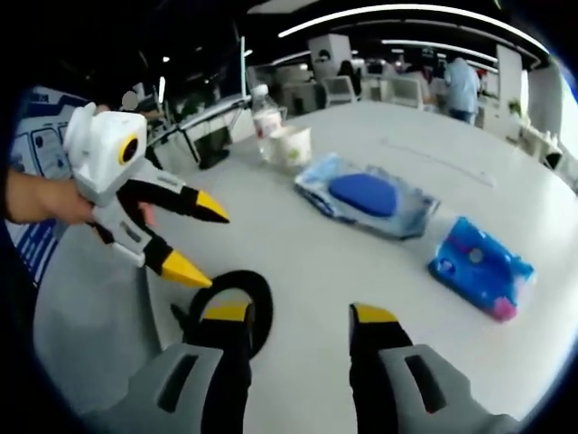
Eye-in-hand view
Prompt: So how far away from us is point x=344, y=242 in this picture?
Response: 219 mm.

Prompt: Compare the depth of point x=332, y=121 and point x=323, y=297. Which is farther?
Response: Point x=332, y=121.

Prompt: How far would I have to move to get from point x=307, y=382 to point x=323, y=297 in a straight line?
Response: 84 mm.

Prompt: checking depth order, point x=302, y=310 or point x=442, y=228 nearer the camera?
Response: Point x=302, y=310.

Prompt: How far off is point x=268, y=221 from whoever took this picture?
Response: 271 mm.

Prompt: Depth to point x=307, y=382, please.
Response: 115 mm.

Prompt: Q: distance between point x=442, y=228 and point x=344, y=242?
Response: 139 mm.

